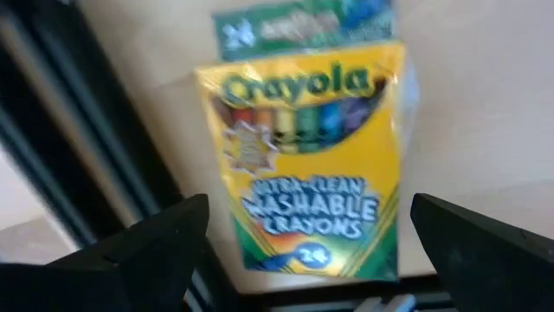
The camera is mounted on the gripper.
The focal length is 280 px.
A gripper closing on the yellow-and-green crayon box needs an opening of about 7 cm.
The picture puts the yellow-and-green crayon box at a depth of 11 cm.
